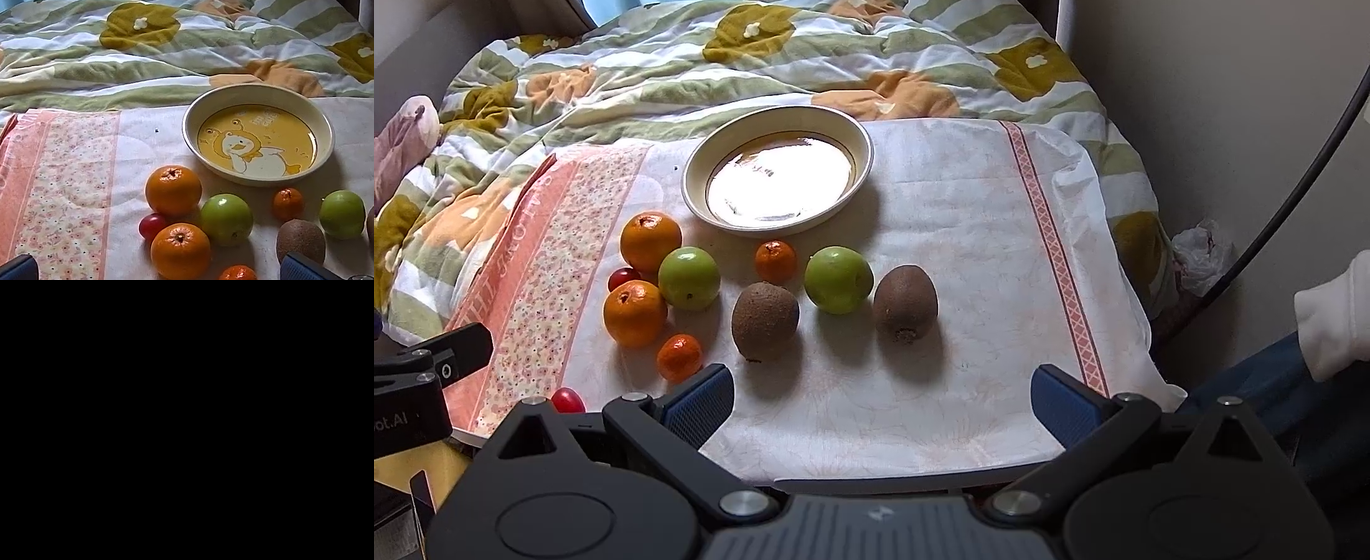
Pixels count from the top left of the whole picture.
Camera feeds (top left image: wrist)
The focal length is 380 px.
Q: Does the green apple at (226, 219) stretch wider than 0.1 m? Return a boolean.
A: False
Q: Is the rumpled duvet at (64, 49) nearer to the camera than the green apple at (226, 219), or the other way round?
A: green apple
